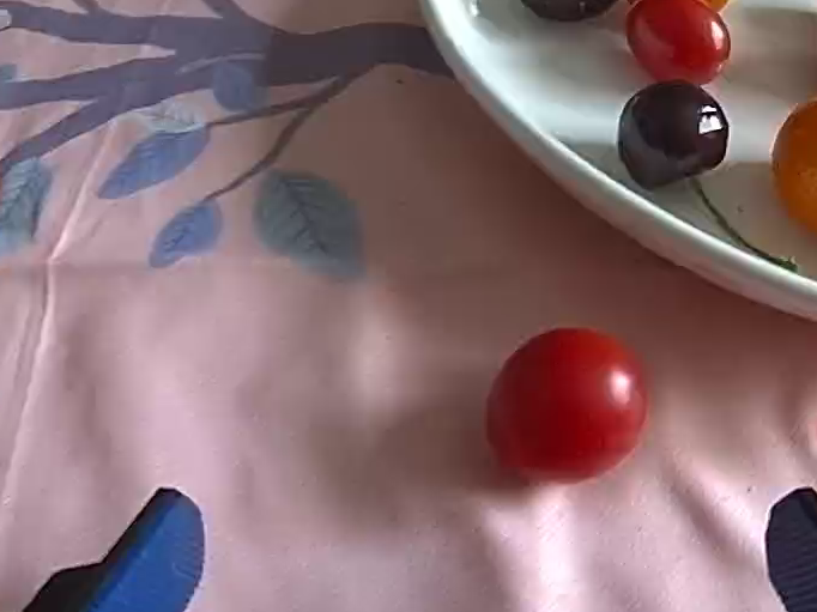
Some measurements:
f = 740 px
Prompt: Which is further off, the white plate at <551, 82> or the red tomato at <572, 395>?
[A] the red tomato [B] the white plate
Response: B

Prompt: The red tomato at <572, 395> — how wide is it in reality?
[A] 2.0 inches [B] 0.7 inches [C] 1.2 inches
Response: C

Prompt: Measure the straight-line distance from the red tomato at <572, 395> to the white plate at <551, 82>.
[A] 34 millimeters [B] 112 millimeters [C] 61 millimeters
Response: B

